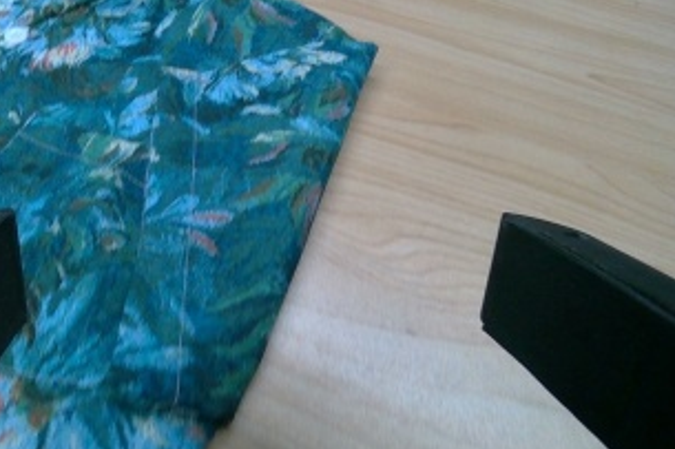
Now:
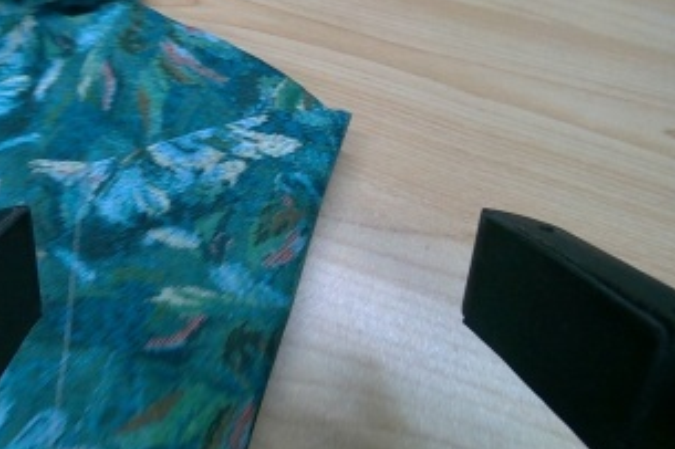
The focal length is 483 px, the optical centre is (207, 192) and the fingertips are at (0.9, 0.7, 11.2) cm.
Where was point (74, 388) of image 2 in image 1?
[202, 184]
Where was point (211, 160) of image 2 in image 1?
[287, 66]
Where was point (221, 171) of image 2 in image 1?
[294, 71]
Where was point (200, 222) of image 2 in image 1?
[280, 100]
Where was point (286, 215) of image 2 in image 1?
[339, 93]
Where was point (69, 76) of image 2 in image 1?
[182, 21]
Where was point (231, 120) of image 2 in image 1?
[299, 45]
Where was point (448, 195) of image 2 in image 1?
[441, 103]
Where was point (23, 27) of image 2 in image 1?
out of view
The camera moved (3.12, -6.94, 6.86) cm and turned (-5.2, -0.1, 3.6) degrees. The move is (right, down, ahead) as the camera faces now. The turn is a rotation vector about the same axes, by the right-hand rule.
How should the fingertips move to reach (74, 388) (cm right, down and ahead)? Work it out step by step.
In image 1: (202, 184)
Lens distortion: small
Without the rotation = (202, 184) rotated by (5.2, 0.1, -3.6) degrees = (201, 140)
Disparity in y = 140 - 388 = -248 px
Pixels from centre = 140 - 192 = -52 px
Depth = (focal length * move down - pixels from centre * move ahead) / disparity = (483 * (-6.94) - (-52) * 6.86) / (-248) = (-3352.02 - (-356.72)) / (-248) = -2995.3 / (-248) = 12.1 cm
Right of the camera = (x - centre x) * depth / focal length = (74 - 207) * 12.1 / 483 = -3.3 cm
Down from the camera = (y - centre y) * depth / focal length = (388 - 192) * 12.1 / 483 = 4.9 cm
From the fingertips = (right, down, depth) - fingertips = (-3.3, 4.9, 12.1) - (0.9, 0.7, 11.2) = (-4.2, 4.2, 0.9) cm
Between the fingers? no
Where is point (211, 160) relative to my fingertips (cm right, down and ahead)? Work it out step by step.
In image 1: (287, 66)
Lens distortion: small
Without the rotation = (287, 66) rotated by (5.2, 0.1, -3.6) degrees = (280, 13)
Disparity in y = 13 - 160 = -147 px
Pixels from centre = 13 - 192 = -179 px
Depth = (focal length * move down - pixels from centre * move ahead) / disparity = (483 * (-6.94) - (-179) * 6.86) / (-147) = (-3352.02 - (-1227.94)) / (-147) = -2124.08 / (-147) = 14.4 cm
Right of the camera = (x - centre x) * depth / focal length = (211 - 207) * 14.4 / 483 = 0.1 cm
Down from the camera = (y - centre y) * depth / focal length = (160 - 192) * 14.4 / 483 = -1.0 cm
From the fingertips = (right, down, depth) - fingertips = (0.1, -1.0, 14.4) - (0.9, 0.7, 11.2) = (-0.8, -1.7, 3.2) cm
Between the fingers? no
